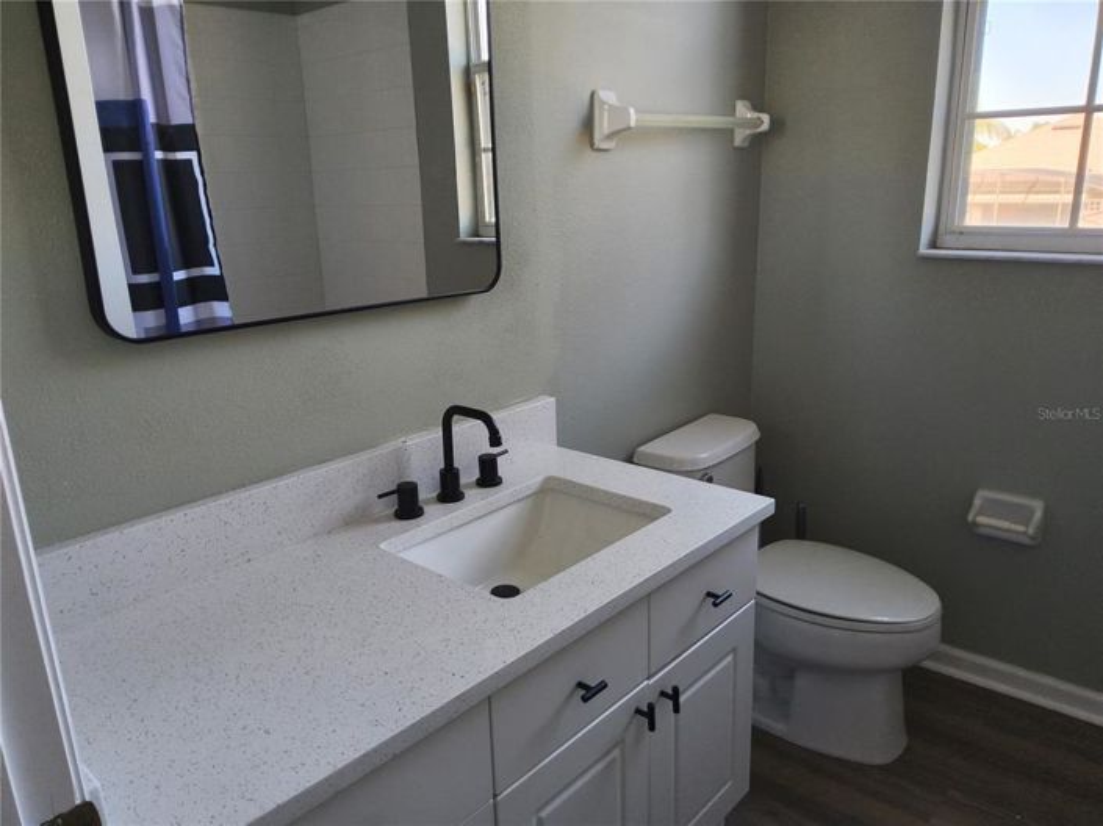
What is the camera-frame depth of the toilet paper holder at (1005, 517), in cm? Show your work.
Edges: (969, 508), (1042, 524)
True size across the view ≈ 19.3 cm
Apparent size = √((1042 − 969)² + (524 − 508)²) = 75 px
Focal length ≈ 800 px
Distance = focal length × true size / apparent size = 800 × 19.3 / 75 = 205.9 cm
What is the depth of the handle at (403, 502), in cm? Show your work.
Edges: (377, 498), (420, 498)
True size across the view ≈ 7.7 cm
Apparent size = 420 − 377 = 43 px
Distance = focal length × true size / apparent size = 800 × 7.7 / 43 = 143.3 cm
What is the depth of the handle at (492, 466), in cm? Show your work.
Edges: (493, 451), (487, 489)
True size across the view ≈ 7.7 cm
Apparent size = √((493 − 487)² + (489 − 451)²) = 38 px
Distance = focal length × true size / apparent size = 800 × 7.7 / 38 = 162.1 cm
